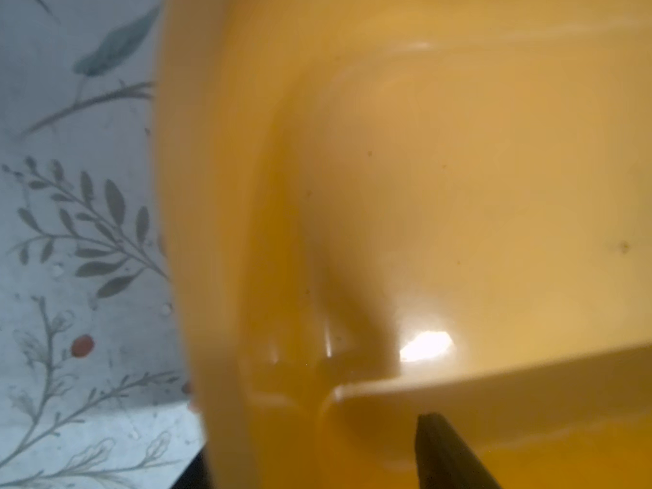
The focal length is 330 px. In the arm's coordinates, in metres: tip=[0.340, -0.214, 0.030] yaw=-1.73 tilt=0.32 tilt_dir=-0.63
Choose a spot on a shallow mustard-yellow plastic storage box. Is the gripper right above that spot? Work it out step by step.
Shallow mustard-yellow plastic storage box: pixel (476, 158)
Going straight down, the gripper lands at: (322, 397)
Gap right in the picture ≈ 0.046 m
Gap up in the picture ≈ 0.073 m
Picture right, in the arm's axes = (cos(yaw), sin(yaw)) = (cos(-1.73), sin(-1.73)) = (-0.159, -0.987)
Picture up, in the arm's axes = (-sin(yaw), cos(yaw)) = (0.987, -0.159)
Move = gap right × picture right + gap up × picture up = 0.046 × (-0.159, -0.987) + 0.073 × (0.987, -0.159) = (0.065, -0.057) m
Target = tip + move = (0.340, -0.214) + (0.065, -0.057) = (0.405, -0.271) m
Distance to move = √(0.065² + (-0.057)²) = 0.086 m
Lined up (within 0.02 m)? 0.086 ≥ 0.02, so no
